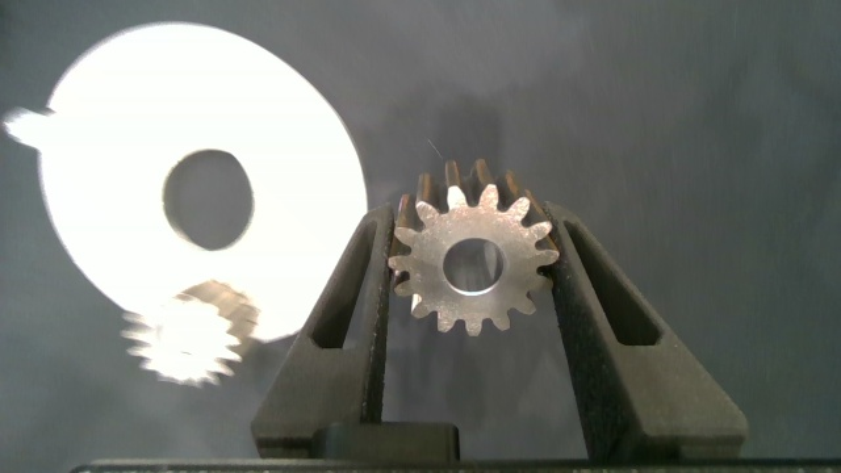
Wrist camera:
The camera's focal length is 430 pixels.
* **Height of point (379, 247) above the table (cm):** 9.0
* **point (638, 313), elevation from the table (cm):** 10.7
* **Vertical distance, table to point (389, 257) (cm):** 9.0
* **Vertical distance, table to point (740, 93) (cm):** 0.0
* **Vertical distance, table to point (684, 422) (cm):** 13.0
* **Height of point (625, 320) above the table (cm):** 10.5
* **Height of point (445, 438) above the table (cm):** 13.6
